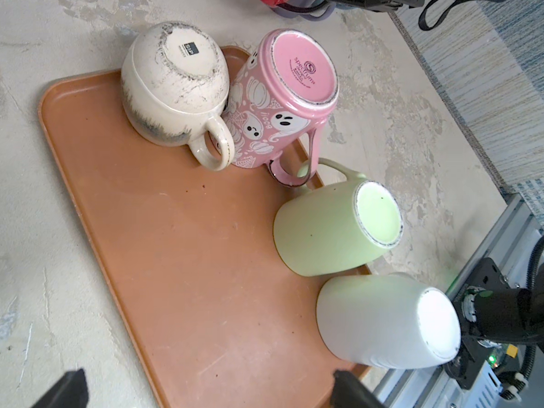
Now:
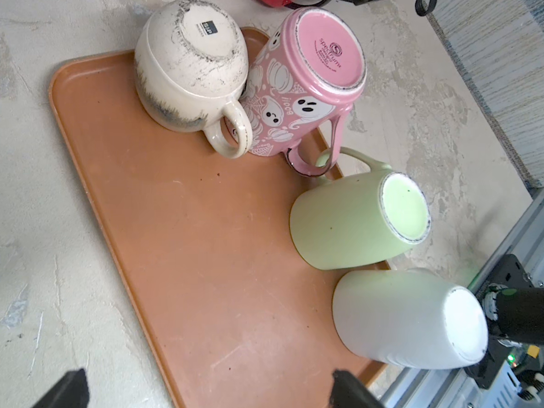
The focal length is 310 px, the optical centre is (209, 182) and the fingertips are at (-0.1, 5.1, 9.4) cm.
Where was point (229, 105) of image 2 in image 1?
[212, 120]
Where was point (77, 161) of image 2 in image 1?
[66, 175]
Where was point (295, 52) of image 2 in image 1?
[271, 71]
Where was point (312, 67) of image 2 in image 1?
[287, 85]
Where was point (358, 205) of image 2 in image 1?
[336, 213]
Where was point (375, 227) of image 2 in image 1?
[352, 233]
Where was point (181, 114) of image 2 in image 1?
[166, 129]
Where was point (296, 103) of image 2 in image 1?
[274, 118]
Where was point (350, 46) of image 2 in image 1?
[323, 64]
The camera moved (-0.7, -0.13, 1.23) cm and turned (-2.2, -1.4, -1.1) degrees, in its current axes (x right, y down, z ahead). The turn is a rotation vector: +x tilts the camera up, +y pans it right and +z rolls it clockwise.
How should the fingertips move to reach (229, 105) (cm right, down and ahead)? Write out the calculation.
Same point in image 1: (212, 120)
Lens distortion: small
With the camera's turn undone = (212, 120) rotated by (2.2, 1.4, 1.1) degrees = (221, 108)
Shift in x = 221 - 229 = -8 px, too small to triangulate
Depth: about 26.4 cm
Right of the camera: about 1.7 cm
Down from the camera: about -6.1 cm
From the fingertips = (right, down, depth) - fingertips = (1.7, -6.1, 26.4) - (-0.1, 5.1, 9.4) = (1.8, -11.2, 17.0) cm
Is that point where the fingertips would close? no
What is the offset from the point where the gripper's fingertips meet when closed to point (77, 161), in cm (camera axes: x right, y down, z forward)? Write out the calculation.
Same point in image 1: (66, 175)
Lens distortion: small
With the camera's turn undone = (66, 175) rotated by (2.2, 1.4, 1.1) degrees = (75, 161)
Shift in x = 75 - 77 = -2 px, too small to triangulate
Depth: about 26.7 cm
Right of the camera = (x - centre x) * depth / focal length = (77 - 209) * 26.7 / 310 = -11.4 cm
Down from the camera = (y - centre y) * depth / focal length = (161 - 182) * 26.7 / 310 = -1.8 cm
From the fingertips = (right, down, depth) - fingertips = (-11.4, -1.8, 26.7) - (-0.1, 5.1, 9.4) = (-11.3, -6.9, 17.3) cm
Is that point where the fingertips would close? no
